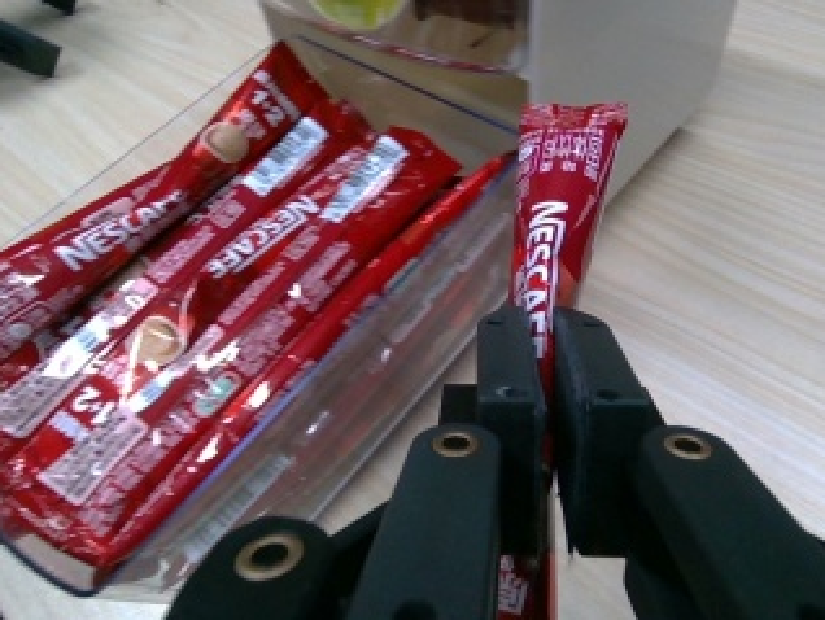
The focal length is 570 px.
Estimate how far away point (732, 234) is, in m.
0.248
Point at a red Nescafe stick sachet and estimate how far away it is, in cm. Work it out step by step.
Pixel: (79, 476)
Edges: (36, 528), (404, 130)
Apparent size = √((404 − 36)² + (528 − 130)²) = 542 px
Physical size ≈ 14.5 cm
Distance from the camera = focal length × physical size ÷ apparent size = 570 × 14.5 ÷ 542 = 15.2 cm
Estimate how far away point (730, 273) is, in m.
0.235
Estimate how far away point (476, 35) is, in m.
0.150
